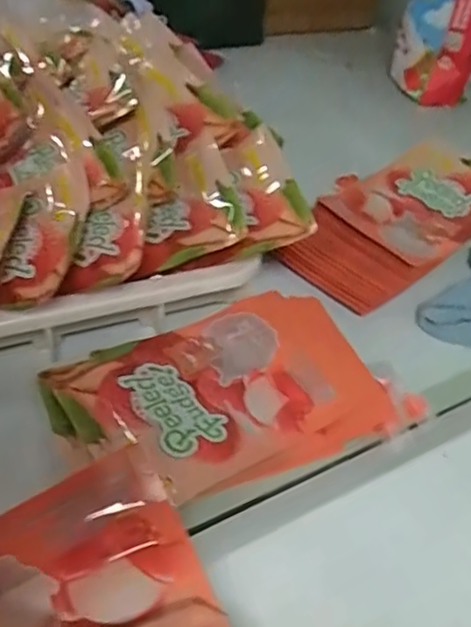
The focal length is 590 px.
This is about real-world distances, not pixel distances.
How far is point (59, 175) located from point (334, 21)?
99.3cm

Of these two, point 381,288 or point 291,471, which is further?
point 381,288

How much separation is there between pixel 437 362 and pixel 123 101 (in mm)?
422

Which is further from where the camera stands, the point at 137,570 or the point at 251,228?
the point at 251,228

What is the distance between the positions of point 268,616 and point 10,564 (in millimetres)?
185

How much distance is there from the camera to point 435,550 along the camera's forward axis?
1.466 ft

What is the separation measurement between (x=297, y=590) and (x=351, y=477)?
0.341 feet

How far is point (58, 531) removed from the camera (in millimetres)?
316

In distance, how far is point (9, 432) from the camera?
1.582 feet

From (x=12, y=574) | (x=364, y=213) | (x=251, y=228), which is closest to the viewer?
(x=12, y=574)

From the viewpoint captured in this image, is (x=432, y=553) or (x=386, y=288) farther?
(x=386, y=288)

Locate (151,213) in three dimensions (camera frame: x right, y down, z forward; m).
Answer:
(-0.078, -0.091, 0.549)

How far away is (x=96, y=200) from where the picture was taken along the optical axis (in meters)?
0.539

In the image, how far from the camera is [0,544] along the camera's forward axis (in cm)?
31.0

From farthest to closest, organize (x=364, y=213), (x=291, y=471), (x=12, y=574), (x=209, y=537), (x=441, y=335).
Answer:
1. (x=364, y=213)
2. (x=441, y=335)
3. (x=291, y=471)
4. (x=209, y=537)
5. (x=12, y=574)

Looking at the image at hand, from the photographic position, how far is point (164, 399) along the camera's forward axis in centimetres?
48.5

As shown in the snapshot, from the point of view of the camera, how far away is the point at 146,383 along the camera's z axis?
49.3 cm

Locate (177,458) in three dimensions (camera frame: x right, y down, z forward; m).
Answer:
(-0.045, 0.113, 0.445)

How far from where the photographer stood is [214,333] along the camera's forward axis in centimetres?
56.6

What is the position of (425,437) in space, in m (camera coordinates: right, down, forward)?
(0.169, 0.111, 0.513)

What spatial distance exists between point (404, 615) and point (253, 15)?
3.451 ft

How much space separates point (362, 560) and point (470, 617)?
85 mm

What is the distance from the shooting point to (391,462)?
0.490 meters
